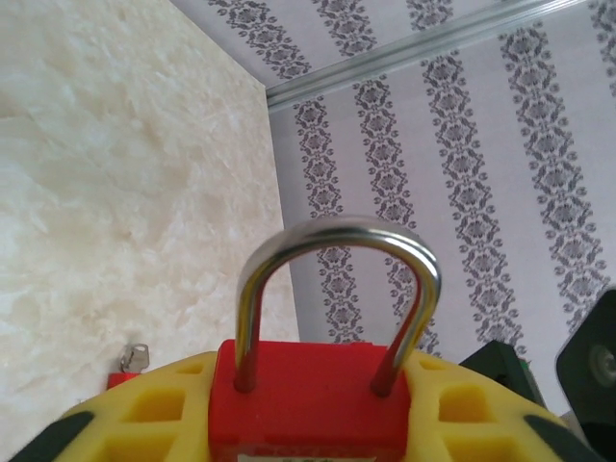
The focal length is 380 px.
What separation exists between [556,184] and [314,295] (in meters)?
0.47

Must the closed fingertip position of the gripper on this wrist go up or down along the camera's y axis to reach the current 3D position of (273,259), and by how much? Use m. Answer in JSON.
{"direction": "up", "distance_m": 0.031}

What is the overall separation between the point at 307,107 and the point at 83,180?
55.5cm

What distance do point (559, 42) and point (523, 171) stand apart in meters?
0.22

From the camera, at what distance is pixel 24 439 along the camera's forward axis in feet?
0.85

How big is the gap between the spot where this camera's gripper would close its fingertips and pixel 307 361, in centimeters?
2.0

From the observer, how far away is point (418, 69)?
72.0cm

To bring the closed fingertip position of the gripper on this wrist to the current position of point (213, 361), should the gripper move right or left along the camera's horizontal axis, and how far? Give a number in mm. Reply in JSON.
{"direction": "left", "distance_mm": 20}

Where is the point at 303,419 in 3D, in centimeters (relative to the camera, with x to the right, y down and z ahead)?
(0.0, 3.2, 6.6)

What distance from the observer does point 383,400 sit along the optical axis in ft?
0.23

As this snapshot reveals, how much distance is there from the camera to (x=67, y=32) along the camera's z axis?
356 mm

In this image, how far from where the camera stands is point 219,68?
2.032 ft

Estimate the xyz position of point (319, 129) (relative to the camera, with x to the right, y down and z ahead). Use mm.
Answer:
(37, -219, 791)

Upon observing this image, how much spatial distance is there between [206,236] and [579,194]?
1.931 ft

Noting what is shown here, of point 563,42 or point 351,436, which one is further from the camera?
point 563,42

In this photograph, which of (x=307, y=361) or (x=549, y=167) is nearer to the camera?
(x=307, y=361)

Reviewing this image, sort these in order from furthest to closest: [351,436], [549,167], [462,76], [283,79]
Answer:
[283,79]
[462,76]
[549,167]
[351,436]

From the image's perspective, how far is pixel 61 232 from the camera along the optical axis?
12.30 inches

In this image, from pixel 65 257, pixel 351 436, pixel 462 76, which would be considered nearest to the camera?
pixel 351 436

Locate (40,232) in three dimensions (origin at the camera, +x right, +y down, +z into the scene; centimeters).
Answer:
(-20.7, -0.1, 29.7)

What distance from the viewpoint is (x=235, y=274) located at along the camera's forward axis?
21.46 inches

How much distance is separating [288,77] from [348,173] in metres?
0.24

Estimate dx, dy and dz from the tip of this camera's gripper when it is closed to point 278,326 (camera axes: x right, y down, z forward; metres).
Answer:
(-0.039, 0.121, 0.542)

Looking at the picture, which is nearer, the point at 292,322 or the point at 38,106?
the point at 38,106

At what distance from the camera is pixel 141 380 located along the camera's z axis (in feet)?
0.24

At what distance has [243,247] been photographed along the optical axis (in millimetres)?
583
